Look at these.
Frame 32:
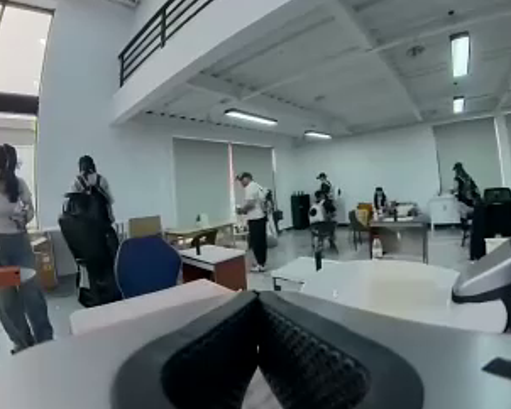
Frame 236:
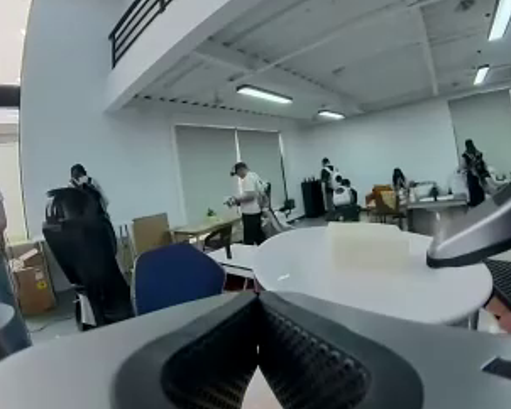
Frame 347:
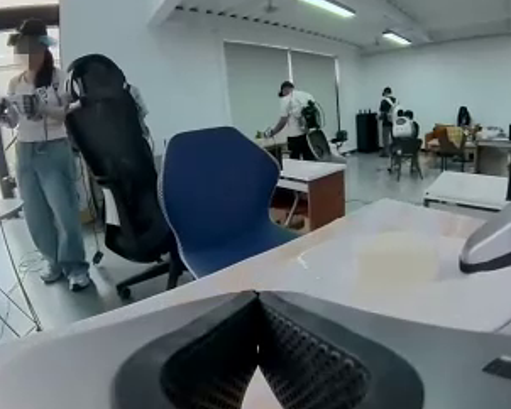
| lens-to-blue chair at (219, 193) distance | 0.86 m |
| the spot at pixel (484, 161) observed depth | 2.44 m |
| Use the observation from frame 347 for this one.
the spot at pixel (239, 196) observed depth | 0.89 m |
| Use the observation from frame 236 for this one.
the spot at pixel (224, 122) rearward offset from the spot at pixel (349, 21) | 2.76 m |
